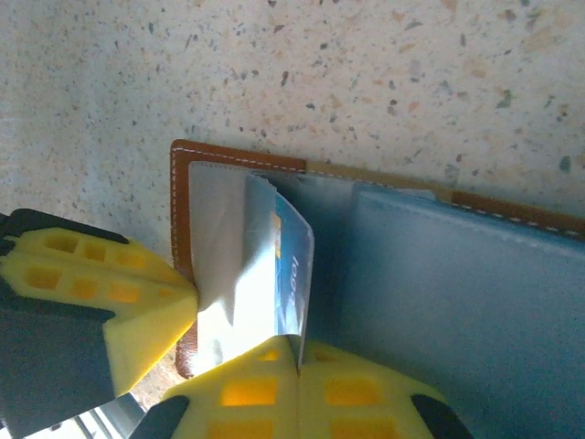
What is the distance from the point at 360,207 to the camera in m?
0.09

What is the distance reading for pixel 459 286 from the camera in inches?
2.93

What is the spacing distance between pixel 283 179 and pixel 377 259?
0.04 m

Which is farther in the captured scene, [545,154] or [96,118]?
[96,118]

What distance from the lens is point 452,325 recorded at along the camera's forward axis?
7.6cm

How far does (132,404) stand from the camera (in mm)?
228

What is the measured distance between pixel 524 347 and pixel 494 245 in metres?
0.02

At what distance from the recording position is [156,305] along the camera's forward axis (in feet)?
0.40

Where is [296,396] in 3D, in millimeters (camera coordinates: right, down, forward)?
(0, 30, 63)

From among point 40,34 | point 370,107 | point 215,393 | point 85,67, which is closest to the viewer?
point 215,393

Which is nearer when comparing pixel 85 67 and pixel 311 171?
pixel 311 171

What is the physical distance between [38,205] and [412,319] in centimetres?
27.1

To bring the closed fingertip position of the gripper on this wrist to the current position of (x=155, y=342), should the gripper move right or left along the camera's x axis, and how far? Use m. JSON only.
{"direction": "left", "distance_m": 0.050}

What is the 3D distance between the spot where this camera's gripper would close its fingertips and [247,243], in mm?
40

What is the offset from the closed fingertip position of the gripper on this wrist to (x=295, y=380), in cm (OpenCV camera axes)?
(-0.1, -0.5, -2.5)

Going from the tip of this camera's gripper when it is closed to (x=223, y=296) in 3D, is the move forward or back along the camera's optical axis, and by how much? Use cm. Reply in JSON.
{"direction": "forward", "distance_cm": 3.8}

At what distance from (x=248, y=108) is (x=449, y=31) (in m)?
0.06

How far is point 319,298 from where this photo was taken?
0.10 m

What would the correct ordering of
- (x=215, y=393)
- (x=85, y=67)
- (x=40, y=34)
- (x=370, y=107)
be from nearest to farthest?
(x=215, y=393) < (x=370, y=107) < (x=85, y=67) < (x=40, y=34)

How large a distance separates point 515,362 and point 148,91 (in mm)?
154

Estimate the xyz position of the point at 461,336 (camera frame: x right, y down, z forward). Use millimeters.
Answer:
(36, 24, 76)

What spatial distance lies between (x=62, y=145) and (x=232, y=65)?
15.0 cm

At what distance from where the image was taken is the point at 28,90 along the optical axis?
0.751 ft

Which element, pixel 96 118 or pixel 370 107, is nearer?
pixel 370 107

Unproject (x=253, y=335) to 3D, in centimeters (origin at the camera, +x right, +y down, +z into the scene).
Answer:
(-1.4, 3.8, 12.1)

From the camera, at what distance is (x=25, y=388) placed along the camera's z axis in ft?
0.35

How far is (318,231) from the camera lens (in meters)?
0.10
